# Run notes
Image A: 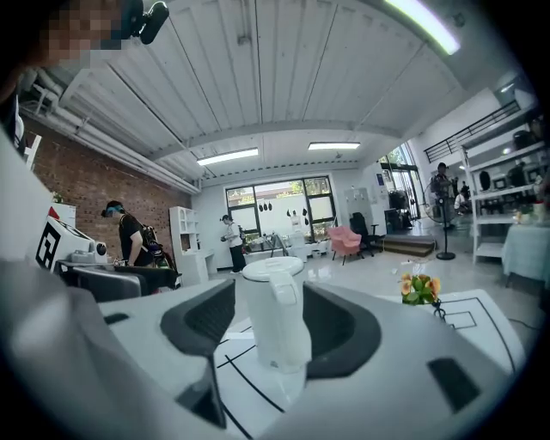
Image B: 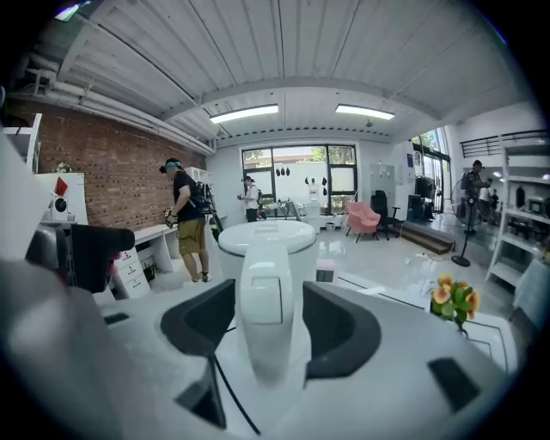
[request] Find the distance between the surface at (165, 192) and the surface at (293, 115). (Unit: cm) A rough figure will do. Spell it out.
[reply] Three hundred eighteen centimetres.
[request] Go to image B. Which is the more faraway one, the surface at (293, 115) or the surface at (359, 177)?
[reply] The surface at (359, 177).
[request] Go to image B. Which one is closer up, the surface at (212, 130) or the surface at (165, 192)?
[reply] The surface at (165, 192).
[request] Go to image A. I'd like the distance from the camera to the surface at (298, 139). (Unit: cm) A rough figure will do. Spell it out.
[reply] Two hundred forty-eight centimetres.
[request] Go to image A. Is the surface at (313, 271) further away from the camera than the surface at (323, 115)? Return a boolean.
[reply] True
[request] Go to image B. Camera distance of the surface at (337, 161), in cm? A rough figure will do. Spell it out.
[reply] Three hundred thirty-five centimetres.
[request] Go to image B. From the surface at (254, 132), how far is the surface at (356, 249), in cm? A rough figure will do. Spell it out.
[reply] Three hundred seventy centimetres.
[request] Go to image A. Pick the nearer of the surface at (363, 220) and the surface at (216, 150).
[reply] The surface at (216, 150).
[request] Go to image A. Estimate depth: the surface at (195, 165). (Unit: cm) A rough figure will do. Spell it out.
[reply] Two hundred eighty-one centimetres.
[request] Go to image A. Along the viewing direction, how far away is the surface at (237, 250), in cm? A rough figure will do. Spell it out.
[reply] Three hundred sixteen centimetres.
